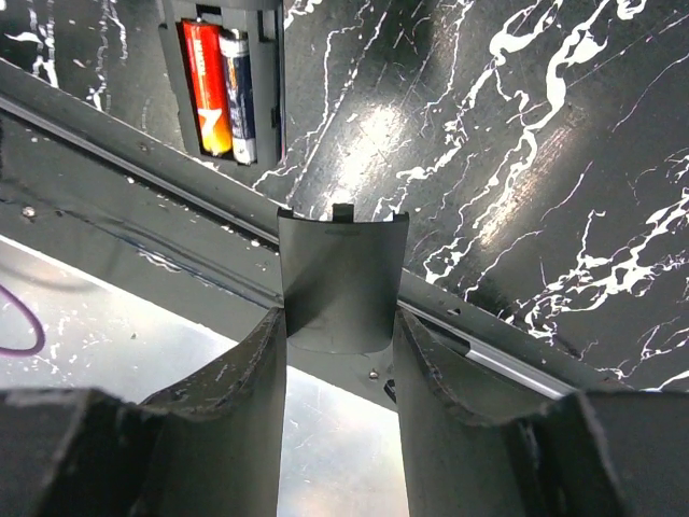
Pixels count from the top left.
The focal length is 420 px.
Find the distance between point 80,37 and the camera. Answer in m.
Close to 0.292 m.
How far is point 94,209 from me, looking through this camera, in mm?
365 mm, roughly.
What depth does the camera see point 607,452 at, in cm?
Approximately 3.2 cm.
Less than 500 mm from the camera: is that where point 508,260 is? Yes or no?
Yes
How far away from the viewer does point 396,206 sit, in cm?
33.3 cm or so.
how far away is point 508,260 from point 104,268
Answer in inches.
About 14.5 in, straight-line.
